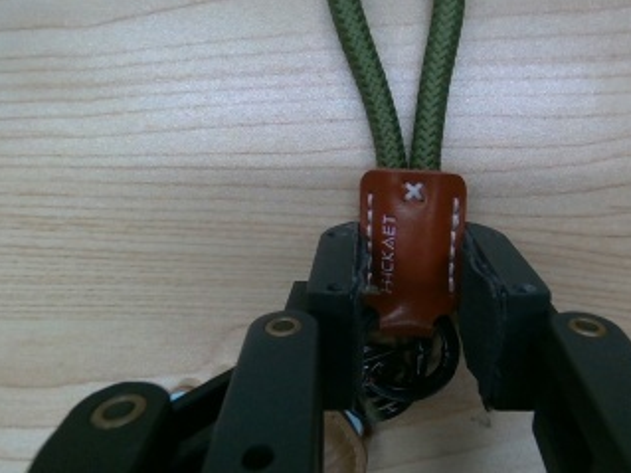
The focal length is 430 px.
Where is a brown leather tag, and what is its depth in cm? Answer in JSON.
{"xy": [412, 220], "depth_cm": 8.2}
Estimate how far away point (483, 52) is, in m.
0.104
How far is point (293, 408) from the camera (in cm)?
5.4
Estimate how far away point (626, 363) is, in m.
0.061
